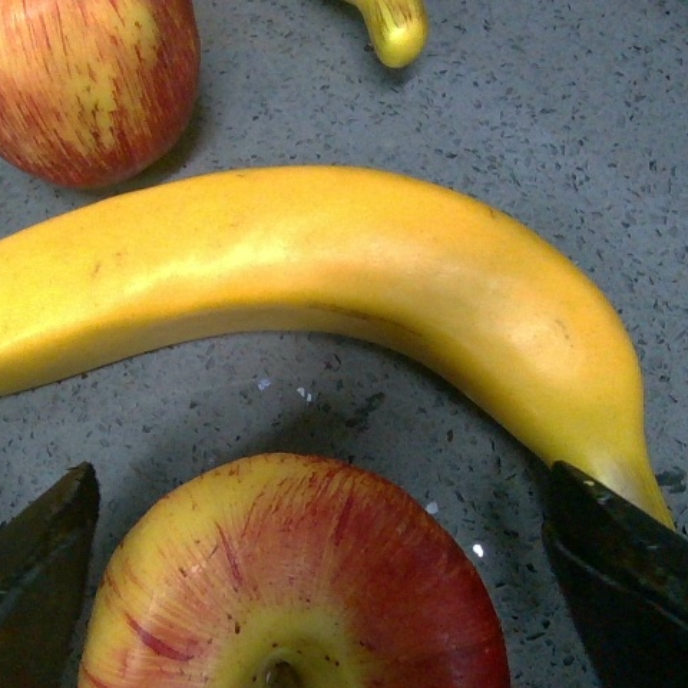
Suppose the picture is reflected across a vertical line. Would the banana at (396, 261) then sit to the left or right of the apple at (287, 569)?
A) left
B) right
A) left
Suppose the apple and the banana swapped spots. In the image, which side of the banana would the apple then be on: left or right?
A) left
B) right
B) right
